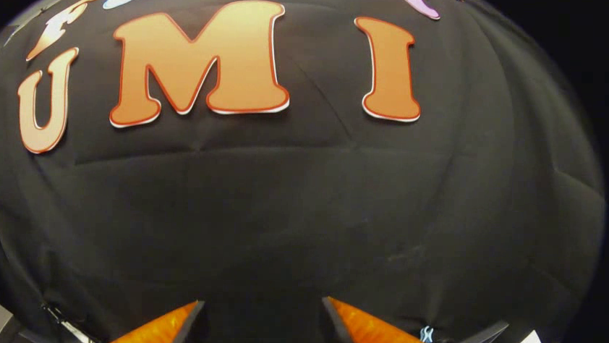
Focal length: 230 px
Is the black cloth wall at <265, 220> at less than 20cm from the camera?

No.

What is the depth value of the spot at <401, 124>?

50.9cm.

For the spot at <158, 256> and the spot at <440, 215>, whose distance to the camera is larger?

The spot at <440, 215>.

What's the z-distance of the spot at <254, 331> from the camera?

56.1cm.

